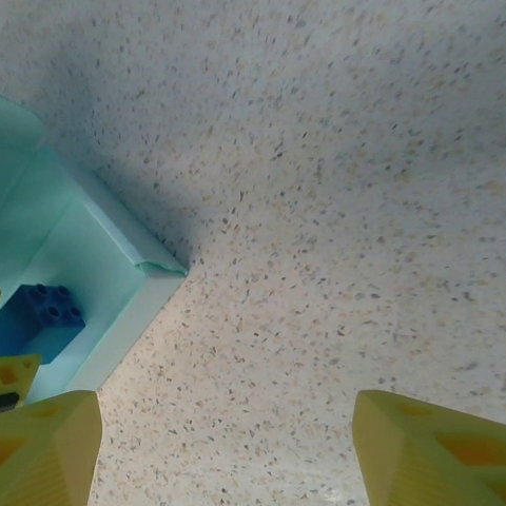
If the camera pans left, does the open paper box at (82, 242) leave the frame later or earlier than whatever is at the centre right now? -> later
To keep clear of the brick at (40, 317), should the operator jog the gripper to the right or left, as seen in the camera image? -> right
